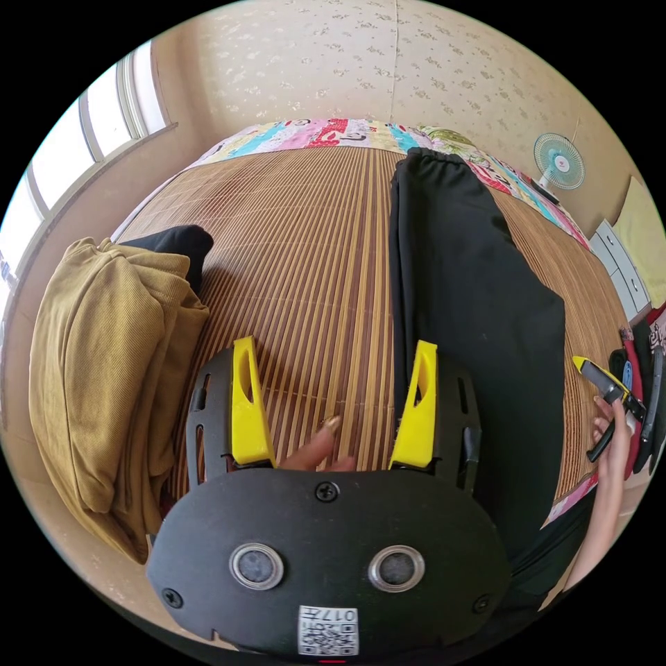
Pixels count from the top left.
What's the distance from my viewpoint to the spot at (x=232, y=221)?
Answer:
~29.8 cm
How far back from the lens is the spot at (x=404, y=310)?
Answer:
~21.1 cm
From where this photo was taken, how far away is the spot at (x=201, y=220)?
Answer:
~30.7 cm
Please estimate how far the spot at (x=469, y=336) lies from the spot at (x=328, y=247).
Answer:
~21.6 cm
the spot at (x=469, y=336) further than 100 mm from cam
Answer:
yes
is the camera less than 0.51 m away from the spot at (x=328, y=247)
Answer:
yes
